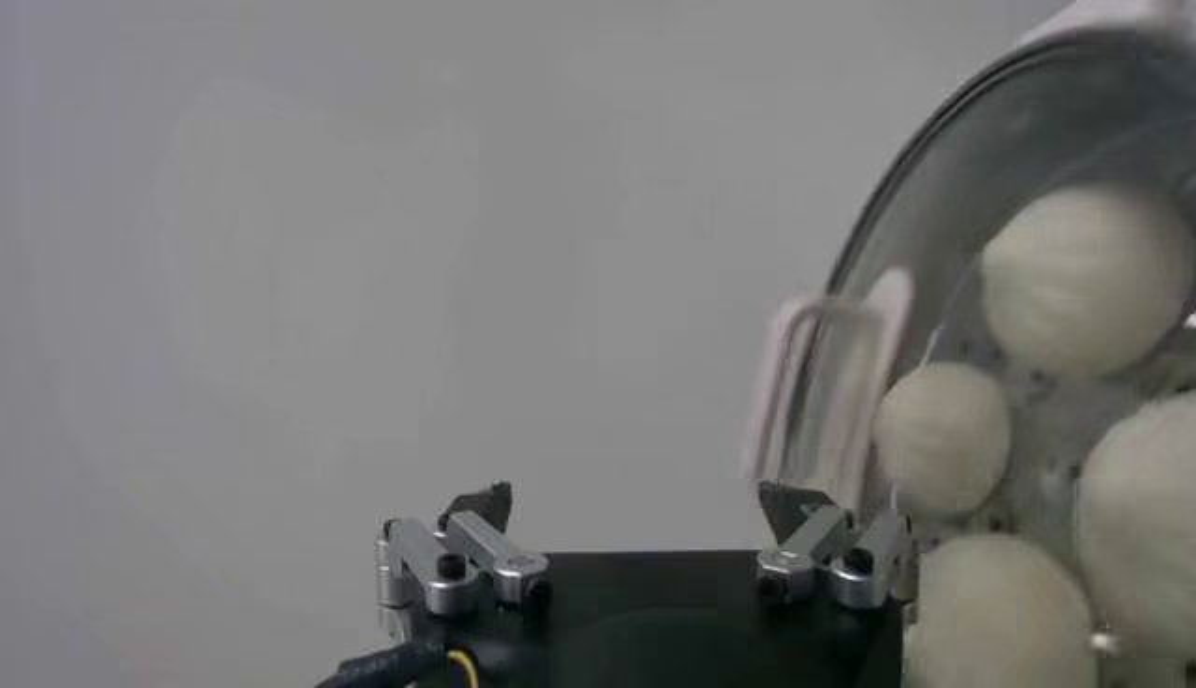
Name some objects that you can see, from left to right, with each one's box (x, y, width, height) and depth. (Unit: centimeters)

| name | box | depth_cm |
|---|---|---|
| clear plastic container | [774, 28, 422, 546] | 23.0 |
| white round bun | [873, 363, 138, 153] | 29.7 |
| white round bun | [981, 185, 215, 193] | 22.7 |

